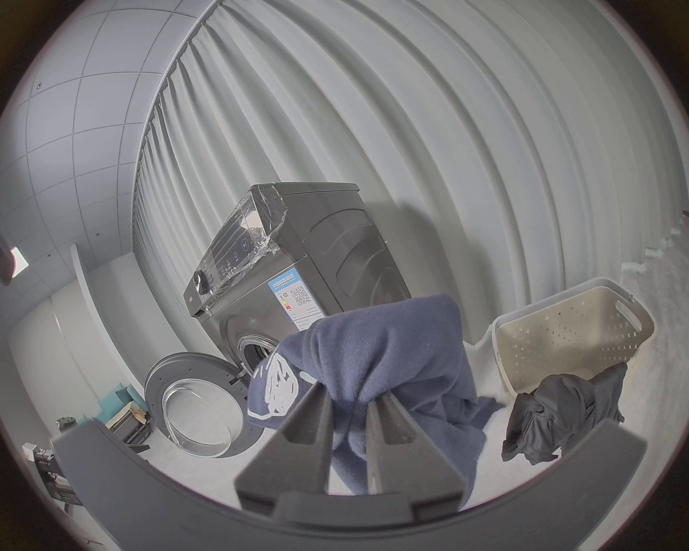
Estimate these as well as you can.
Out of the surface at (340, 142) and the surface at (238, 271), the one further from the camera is the surface at (340, 142).
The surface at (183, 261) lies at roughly 1.46m from the camera.
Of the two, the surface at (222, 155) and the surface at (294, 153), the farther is the surface at (222, 155).
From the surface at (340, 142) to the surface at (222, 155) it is 0.74m.
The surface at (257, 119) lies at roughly 0.66m from the camera.
